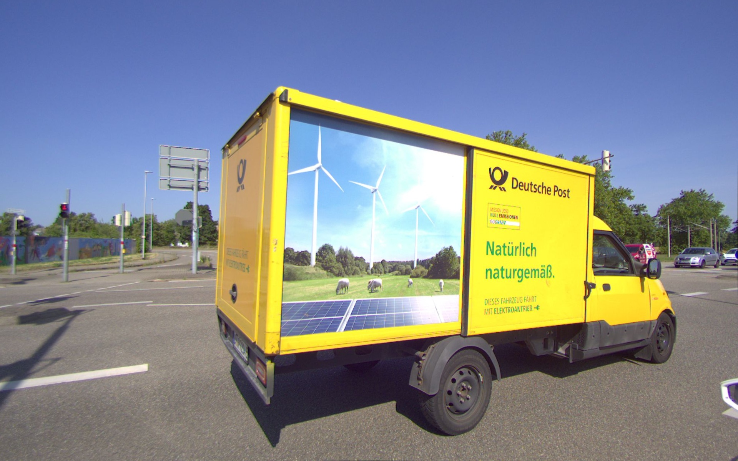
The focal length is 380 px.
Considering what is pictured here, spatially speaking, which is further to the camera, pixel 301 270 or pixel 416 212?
pixel 416 212

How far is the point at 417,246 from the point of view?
8.71ft

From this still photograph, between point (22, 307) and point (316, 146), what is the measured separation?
778 centimetres

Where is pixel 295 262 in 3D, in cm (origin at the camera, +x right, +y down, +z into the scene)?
(-45, 16, 223)

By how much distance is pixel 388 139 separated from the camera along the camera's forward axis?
8.45 feet

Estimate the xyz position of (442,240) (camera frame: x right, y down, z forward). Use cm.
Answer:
(52, 5, 278)

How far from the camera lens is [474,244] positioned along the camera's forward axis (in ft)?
9.67

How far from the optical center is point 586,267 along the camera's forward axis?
462 centimetres

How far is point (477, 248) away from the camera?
298cm

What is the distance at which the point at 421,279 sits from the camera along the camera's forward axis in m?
2.68

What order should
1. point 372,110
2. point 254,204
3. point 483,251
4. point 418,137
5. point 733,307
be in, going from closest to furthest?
point 254,204
point 372,110
point 418,137
point 483,251
point 733,307

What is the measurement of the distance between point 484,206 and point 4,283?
55.8ft

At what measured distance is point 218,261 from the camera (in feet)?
6.64

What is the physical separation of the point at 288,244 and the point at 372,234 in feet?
1.89

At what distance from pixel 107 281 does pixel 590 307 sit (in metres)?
15.9

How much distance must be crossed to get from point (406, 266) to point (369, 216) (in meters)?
0.43

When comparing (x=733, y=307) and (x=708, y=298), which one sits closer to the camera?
(x=733, y=307)

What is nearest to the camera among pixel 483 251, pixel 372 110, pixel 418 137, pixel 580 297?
pixel 372 110

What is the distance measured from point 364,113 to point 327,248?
85 centimetres

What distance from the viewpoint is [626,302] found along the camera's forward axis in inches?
169

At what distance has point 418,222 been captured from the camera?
8.73ft

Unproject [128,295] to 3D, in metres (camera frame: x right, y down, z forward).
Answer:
(-6.07, 1.49, 9.46)

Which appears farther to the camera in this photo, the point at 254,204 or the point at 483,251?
the point at 483,251
